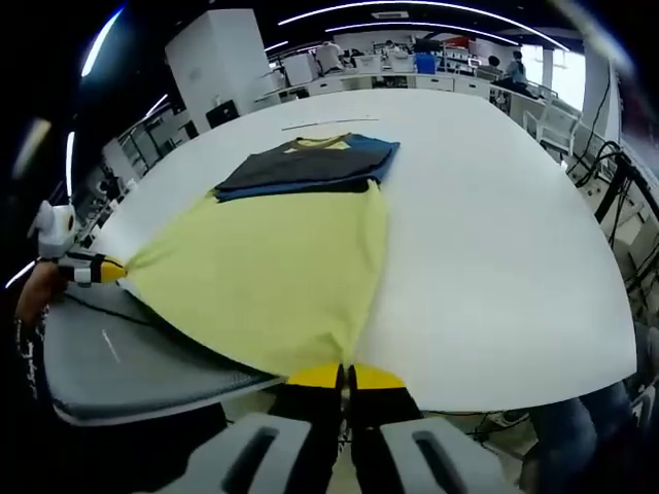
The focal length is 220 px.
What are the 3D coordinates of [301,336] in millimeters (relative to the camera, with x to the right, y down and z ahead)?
(-27, 49, 139)

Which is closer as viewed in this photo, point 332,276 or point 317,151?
point 332,276

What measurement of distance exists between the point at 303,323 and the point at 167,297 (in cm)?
16.7

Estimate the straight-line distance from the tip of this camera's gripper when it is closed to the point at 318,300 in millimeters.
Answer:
49

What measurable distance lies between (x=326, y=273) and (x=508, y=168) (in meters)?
0.347

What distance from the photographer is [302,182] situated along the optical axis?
281 millimetres

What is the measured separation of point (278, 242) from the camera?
204 mm

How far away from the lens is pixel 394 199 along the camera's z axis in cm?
24.5

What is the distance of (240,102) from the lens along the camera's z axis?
1986mm

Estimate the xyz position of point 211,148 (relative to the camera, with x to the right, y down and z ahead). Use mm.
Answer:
(-523, -463, 669)

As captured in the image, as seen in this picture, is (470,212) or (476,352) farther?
(470,212)

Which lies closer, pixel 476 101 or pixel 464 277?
pixel 464 277

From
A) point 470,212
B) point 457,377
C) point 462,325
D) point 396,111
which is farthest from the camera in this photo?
point 396,111

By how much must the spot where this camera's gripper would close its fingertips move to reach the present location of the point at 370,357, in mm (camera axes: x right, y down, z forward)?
(9, 13, 18)

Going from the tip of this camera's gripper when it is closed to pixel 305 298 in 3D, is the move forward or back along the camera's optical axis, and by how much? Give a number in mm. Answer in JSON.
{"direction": "forward", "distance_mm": 31}

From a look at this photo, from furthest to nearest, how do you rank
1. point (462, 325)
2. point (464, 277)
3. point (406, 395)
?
1. point (464, 277)
2. point (462, 325)
3. point (406, 395)

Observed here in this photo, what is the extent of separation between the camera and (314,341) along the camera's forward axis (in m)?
0.135

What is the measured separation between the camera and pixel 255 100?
2063 mm

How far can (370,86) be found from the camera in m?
3.377

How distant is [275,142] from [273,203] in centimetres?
33.2

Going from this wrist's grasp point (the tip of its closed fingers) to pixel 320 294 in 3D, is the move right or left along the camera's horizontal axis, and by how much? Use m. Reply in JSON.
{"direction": "left", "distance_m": 0.027}

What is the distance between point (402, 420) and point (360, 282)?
0.112 meters

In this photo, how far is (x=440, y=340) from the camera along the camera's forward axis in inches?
5.57

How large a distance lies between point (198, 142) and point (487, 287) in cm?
147.9

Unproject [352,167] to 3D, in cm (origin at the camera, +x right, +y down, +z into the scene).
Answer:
(1.6, -13.7, 28.7)

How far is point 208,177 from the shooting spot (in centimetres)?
44.4

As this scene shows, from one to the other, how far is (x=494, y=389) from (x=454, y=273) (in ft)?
0.346
